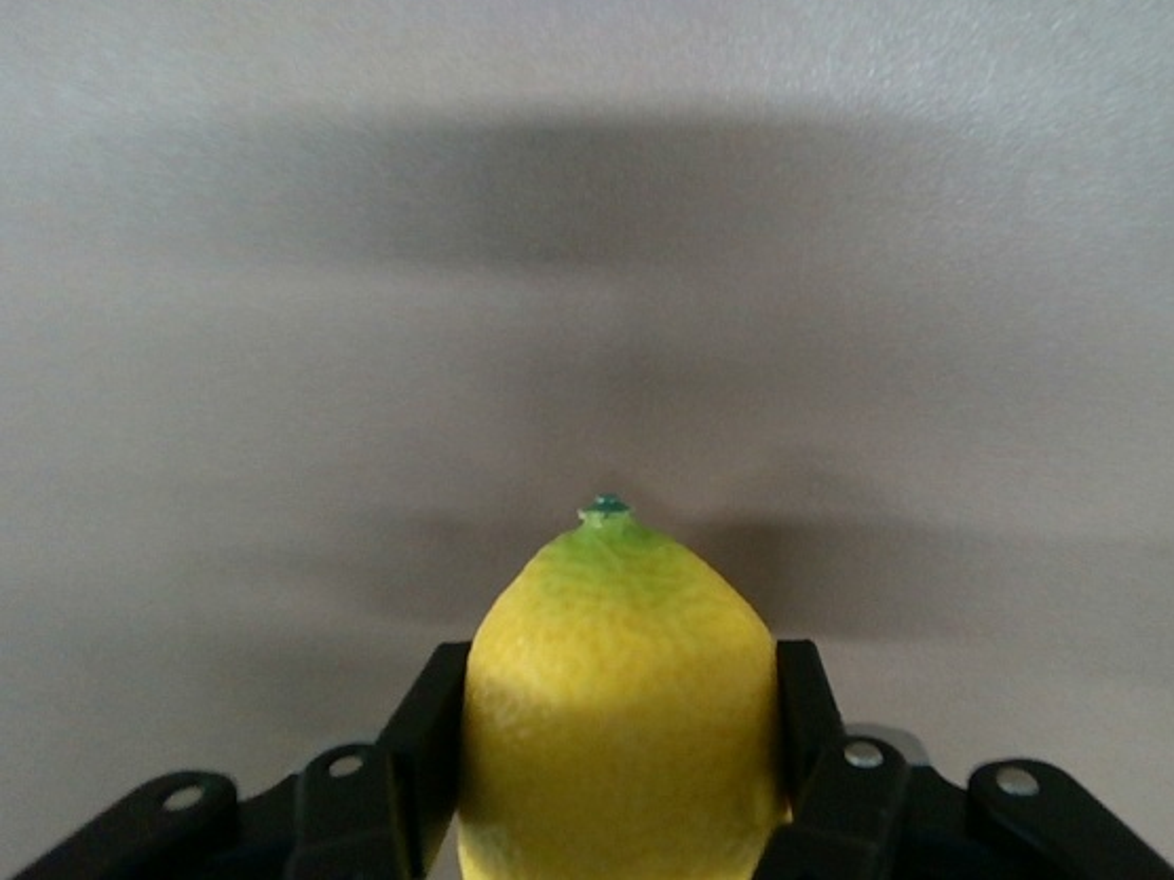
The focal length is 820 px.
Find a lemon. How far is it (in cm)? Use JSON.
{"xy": [621, 699], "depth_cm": 12.4}
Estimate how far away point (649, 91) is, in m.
0.16
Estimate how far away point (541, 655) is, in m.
0.13
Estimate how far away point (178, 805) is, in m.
0.10
